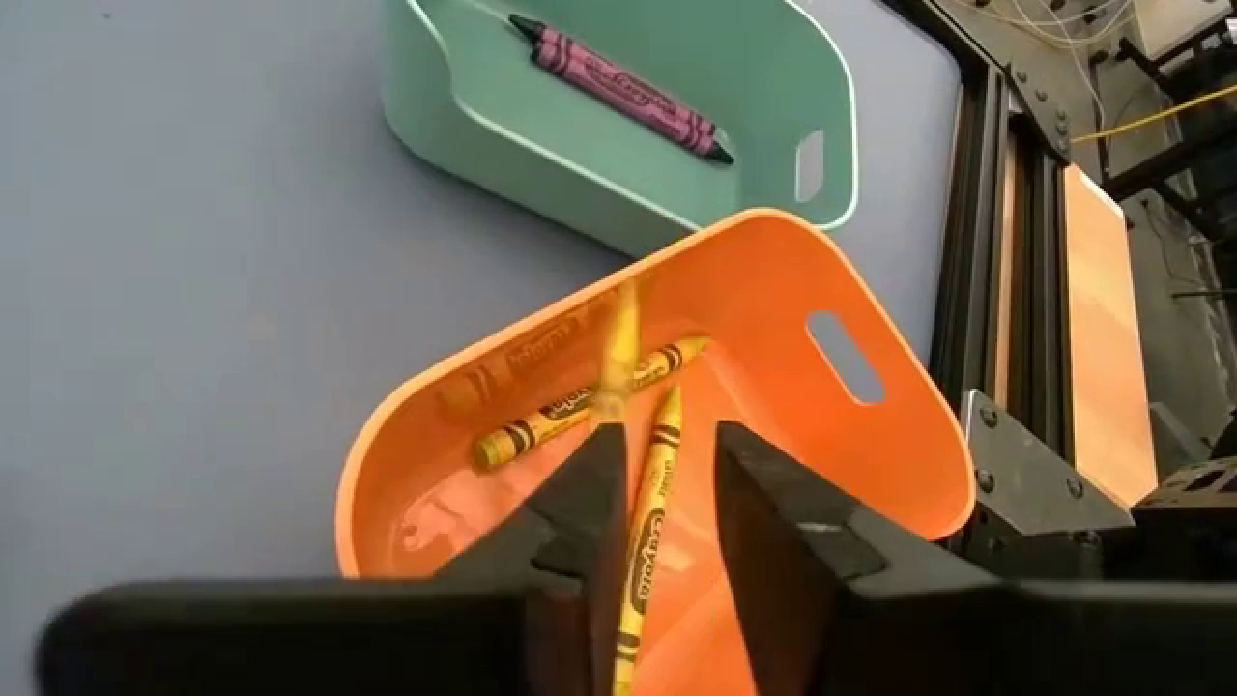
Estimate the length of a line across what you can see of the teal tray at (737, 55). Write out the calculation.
Real size ≈ 15.6 cm
Edges: (393, 127), (853, 127)
Size in the image = 853 − 393 = 460 px
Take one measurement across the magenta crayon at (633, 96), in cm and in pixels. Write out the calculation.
Real size ≈ 8.9 cm
Edges: (522, 34), (719, 144)
Size in the image = √((719 − 522)² + (144 − 34)²) = 226 px
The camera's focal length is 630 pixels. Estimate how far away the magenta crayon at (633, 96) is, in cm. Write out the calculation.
Depth = focal length × real size ÷ size in the image = 630 × 8.9 ÷ 226 = 24.8 cm
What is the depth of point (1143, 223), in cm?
271.5
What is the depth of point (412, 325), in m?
0.180
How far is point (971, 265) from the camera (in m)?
0.313
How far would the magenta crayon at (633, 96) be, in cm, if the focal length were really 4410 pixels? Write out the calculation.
Depth = focal length × real size ÷ size in the image = 4410 × 8.9 ÷ 226 = 173.7 cm
